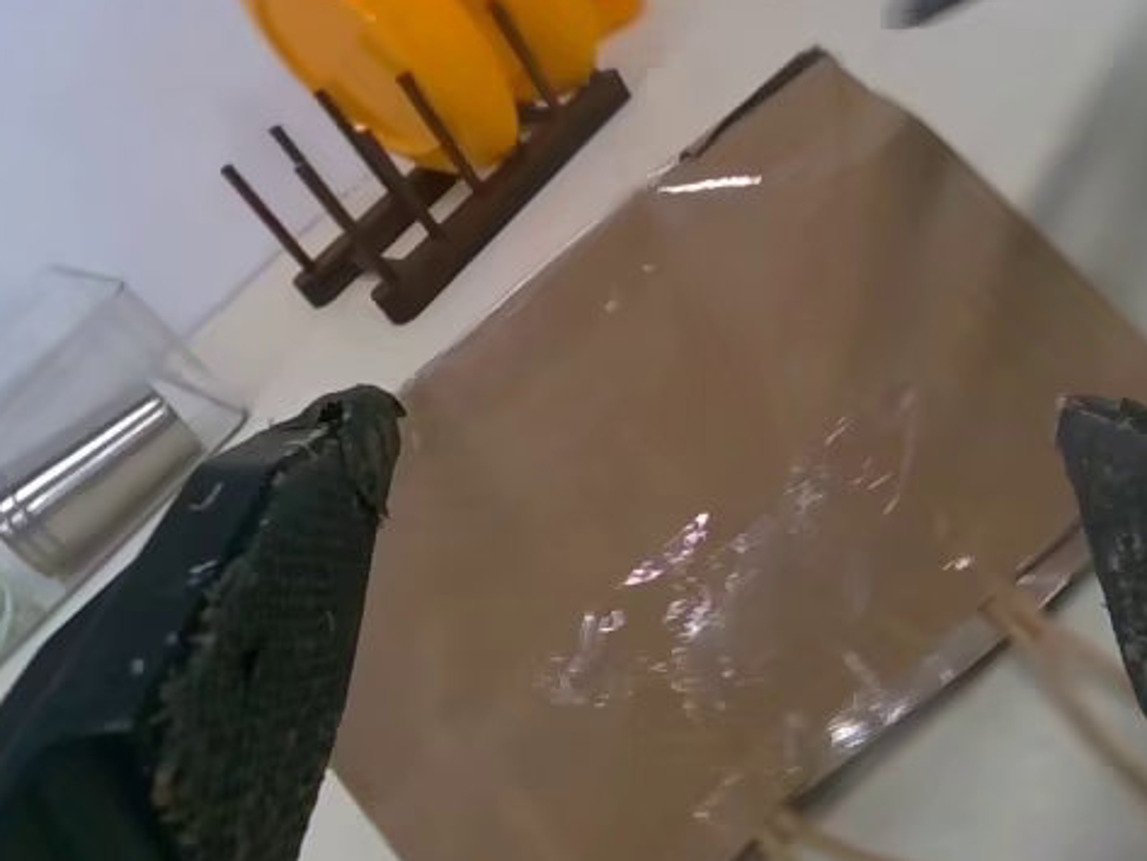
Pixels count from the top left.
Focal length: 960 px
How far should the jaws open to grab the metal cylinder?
2.3 inches
